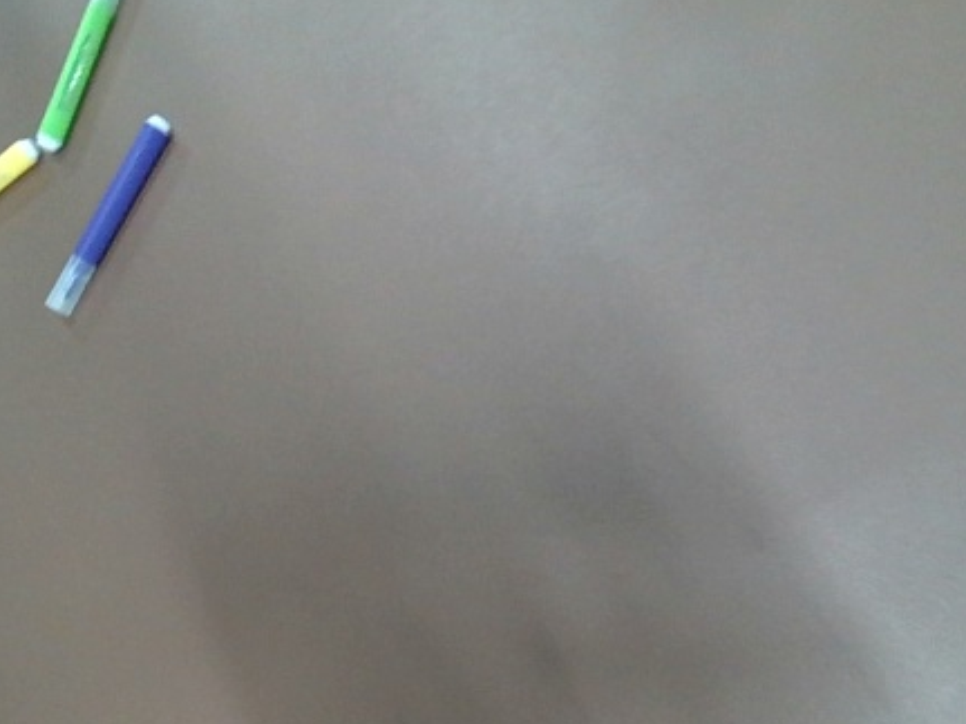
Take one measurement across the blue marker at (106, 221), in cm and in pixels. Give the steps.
True size ≈ 13.3 cm
Edges: (56, 312), (164, 119)
Size in pixels = sqrt((164 - 56)^2 + (312 - 119)^2) = 221 px
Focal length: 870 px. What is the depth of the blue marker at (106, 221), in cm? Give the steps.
Depth = focal length * true size / size in pixels = 870 * 13.3 / 221 = 52.4 cm
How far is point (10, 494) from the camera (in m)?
0.52
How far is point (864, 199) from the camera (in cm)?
36.6
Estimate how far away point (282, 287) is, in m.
0.47
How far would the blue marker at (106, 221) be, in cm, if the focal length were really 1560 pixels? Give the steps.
Depth = focal length * true size / size in pixels = 1560 * 13.3 / 221 = 93.9 cm
